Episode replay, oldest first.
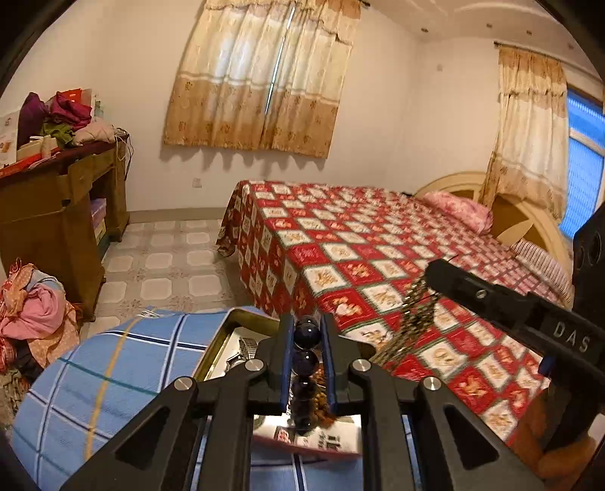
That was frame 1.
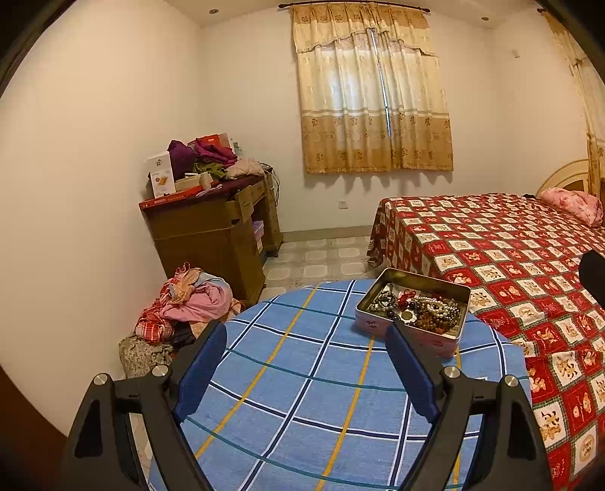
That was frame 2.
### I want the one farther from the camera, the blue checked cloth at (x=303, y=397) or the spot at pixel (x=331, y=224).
the spot at pixel (x=331, y=224)

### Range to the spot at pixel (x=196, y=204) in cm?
approx. 112.4 centimetres

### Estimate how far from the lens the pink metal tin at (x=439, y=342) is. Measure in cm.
approx. 30.8 centimetres

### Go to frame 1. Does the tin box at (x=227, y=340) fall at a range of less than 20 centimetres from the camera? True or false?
false

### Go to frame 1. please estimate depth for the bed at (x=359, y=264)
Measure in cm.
approx. 57.5 centimetres

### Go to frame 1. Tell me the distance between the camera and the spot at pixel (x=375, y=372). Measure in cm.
approx. 7.1 centimetres

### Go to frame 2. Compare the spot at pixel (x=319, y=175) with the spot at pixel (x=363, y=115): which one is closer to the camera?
the spot at pixel (x=363, y=115)

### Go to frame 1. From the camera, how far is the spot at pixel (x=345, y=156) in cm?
approx. 222.3 centimetres

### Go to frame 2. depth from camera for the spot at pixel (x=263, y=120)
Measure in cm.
approx. 190.6 centimetres

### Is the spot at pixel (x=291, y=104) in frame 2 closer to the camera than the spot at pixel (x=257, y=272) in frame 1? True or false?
false

